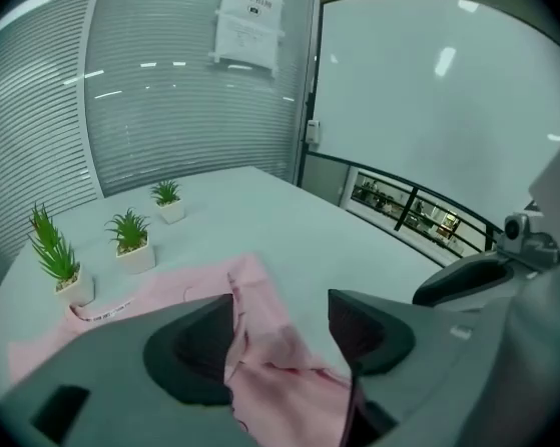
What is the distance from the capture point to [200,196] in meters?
0.402

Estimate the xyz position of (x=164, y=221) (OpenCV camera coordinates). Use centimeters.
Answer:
(-25.7, -0.4, 28.8)

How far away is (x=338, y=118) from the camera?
2.002ft

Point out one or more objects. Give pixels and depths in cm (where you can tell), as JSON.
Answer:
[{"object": "shirt", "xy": [272, 317], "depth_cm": 14.7}, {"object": "glass wall", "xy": [182, 98]}]

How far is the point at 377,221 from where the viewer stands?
1776 millimetres

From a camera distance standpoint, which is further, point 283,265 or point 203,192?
point 203,192

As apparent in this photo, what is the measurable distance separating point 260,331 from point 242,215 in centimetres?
25.0

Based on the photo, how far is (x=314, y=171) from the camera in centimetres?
128.8

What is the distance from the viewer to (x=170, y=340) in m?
0.038

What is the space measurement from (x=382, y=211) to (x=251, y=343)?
2.334 meters

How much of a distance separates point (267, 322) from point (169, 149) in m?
0.713

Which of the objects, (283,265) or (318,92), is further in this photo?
(318,92)

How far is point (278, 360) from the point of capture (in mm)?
110

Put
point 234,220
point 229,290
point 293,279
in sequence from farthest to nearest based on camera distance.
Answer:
point 234,220, point 293,279, point 229,290

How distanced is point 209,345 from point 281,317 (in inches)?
4.23

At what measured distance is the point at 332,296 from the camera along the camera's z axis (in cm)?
8.6

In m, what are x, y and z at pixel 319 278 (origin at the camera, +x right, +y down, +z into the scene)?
(0.058, 0.081, 0.212)

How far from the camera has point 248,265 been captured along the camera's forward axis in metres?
0.205
